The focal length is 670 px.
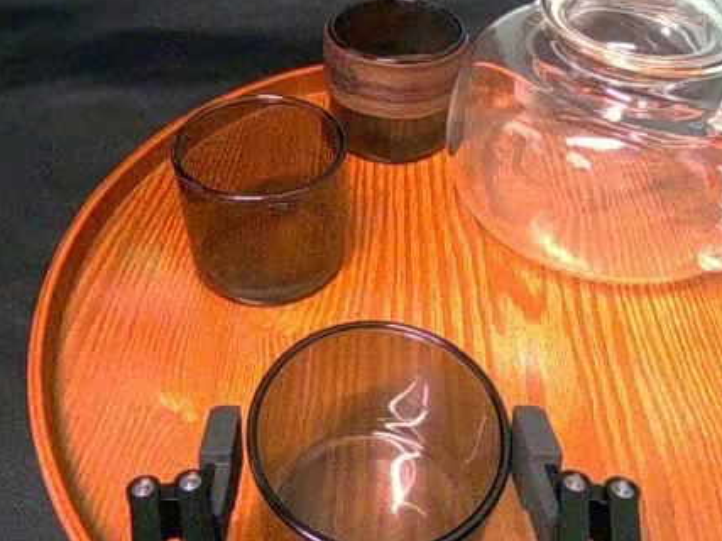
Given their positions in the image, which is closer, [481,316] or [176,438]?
[176,438]

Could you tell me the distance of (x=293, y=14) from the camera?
0.46 m

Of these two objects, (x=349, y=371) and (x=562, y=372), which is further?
(x=562, y=372)

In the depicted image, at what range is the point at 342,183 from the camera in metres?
0.26

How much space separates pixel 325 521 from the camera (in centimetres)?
19.3

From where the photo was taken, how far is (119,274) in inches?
11.11

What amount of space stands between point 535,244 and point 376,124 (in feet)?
0.33

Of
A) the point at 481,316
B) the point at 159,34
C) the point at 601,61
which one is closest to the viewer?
the point at 601,61

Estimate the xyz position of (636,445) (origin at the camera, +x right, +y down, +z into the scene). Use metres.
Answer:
(0.094, 0.059, 0.231)

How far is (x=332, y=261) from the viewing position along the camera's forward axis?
275mm

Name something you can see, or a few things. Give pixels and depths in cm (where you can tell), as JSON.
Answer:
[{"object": "darker cup", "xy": [396, 80], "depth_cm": 30.0}, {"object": "tray", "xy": [655, 371], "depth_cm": 25.2}, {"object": "glass teapot", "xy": [621, 115]}]

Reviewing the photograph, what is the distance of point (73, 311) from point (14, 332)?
0.02 metres

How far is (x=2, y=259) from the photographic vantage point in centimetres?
29.3

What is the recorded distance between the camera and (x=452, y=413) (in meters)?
0.19

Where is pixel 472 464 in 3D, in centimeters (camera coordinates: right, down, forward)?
(3.1, 5.4, 18.9)

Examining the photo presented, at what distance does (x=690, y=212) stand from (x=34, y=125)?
13.03 inches

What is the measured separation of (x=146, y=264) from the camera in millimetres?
286

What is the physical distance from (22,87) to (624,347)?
0.36 meters
